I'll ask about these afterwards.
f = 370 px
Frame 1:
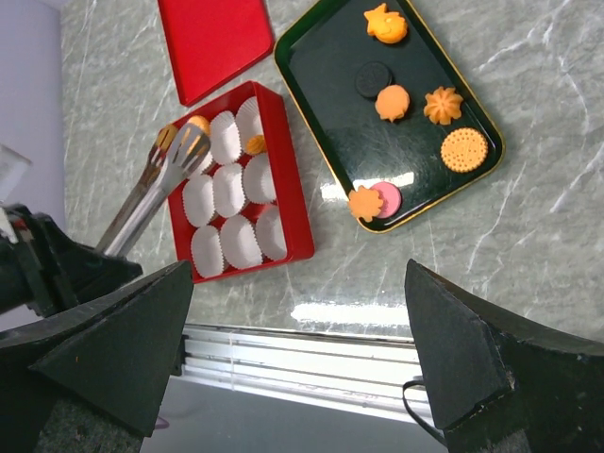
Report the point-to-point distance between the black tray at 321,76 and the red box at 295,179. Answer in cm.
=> Around 15 cm
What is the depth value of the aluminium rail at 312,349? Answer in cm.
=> Around 51 cm
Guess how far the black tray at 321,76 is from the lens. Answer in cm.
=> Around 51 cm
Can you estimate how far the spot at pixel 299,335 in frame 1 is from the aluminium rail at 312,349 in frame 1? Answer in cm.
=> Around 3 cm
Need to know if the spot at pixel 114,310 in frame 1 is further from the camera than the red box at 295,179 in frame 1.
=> No
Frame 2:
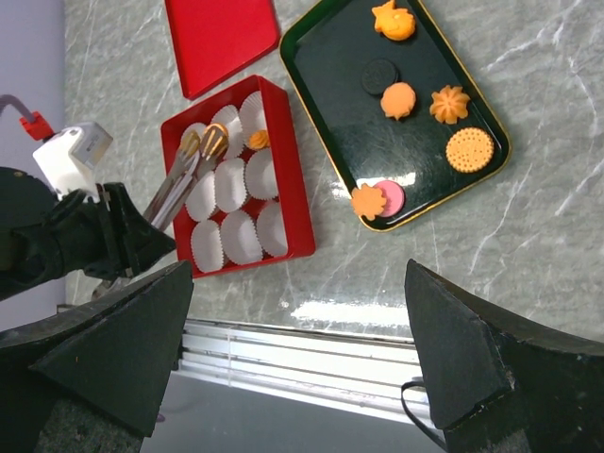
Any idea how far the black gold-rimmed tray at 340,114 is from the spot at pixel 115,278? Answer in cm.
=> Around 33 cm
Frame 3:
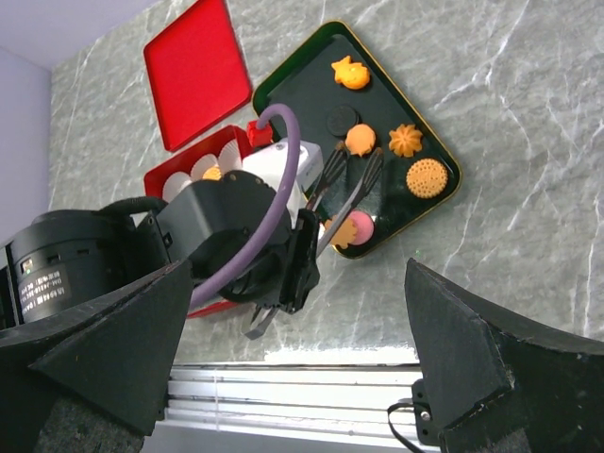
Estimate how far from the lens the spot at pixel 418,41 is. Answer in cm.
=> Around 49 cm
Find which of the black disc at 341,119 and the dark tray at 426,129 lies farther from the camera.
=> The black disc
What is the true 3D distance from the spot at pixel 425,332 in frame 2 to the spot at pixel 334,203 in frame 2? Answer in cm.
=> Around 38 cm
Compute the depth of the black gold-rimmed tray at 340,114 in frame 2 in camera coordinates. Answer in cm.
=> Around 49 cm
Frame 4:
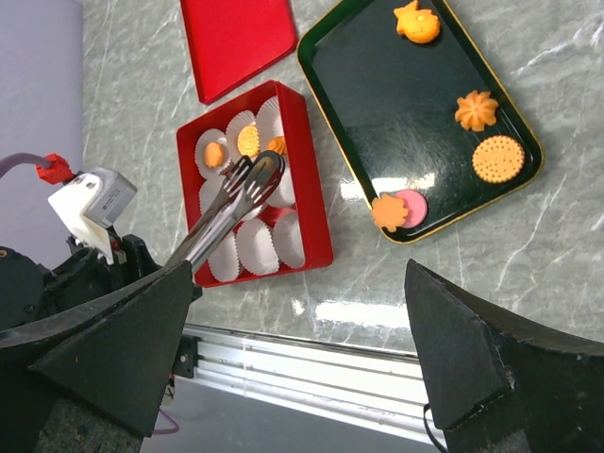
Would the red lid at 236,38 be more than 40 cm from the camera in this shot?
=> Yes
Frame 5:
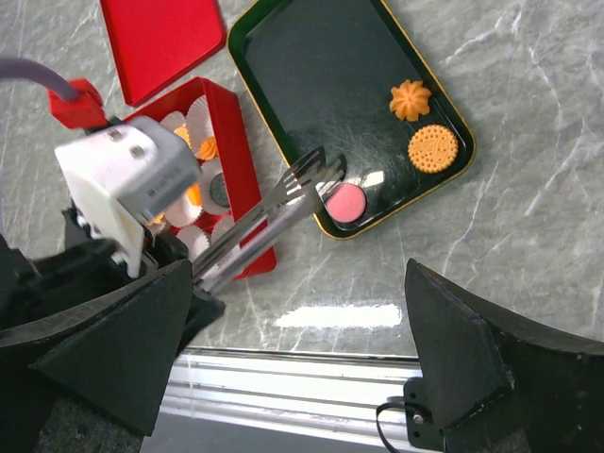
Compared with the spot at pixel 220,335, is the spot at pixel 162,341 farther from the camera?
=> No
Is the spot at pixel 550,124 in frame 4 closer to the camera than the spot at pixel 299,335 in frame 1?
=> Yes
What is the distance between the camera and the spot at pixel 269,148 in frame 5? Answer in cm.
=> Around 47 cm
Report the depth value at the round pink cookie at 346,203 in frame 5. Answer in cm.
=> Around 42 cm
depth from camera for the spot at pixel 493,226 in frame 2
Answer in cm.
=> Around 40 cm
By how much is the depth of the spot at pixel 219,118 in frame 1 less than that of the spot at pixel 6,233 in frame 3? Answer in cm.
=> 22 cm
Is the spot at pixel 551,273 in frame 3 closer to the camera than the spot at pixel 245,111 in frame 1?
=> Yes
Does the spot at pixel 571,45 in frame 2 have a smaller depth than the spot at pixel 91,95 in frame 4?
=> Yes
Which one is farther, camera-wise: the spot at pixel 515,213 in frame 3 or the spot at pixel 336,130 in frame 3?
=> The spot at pixel 336,130 in frame 3
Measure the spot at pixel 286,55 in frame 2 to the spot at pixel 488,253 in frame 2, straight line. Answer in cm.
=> Around 37 cm
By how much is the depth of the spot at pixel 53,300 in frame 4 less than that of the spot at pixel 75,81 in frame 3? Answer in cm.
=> 58 cm
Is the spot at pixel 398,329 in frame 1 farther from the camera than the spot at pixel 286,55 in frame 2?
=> No
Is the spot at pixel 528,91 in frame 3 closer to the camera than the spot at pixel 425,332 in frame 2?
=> No
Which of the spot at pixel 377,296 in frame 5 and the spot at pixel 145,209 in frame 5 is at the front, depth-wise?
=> The spot at pixel 145,209 in frame 5
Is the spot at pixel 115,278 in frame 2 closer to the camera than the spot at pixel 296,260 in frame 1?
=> Yes
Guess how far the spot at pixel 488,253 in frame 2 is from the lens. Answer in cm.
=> Around 40 cm
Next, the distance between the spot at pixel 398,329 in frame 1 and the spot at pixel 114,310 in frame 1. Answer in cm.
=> Around 41 cm
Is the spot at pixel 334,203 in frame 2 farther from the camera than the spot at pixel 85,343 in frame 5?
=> Yes
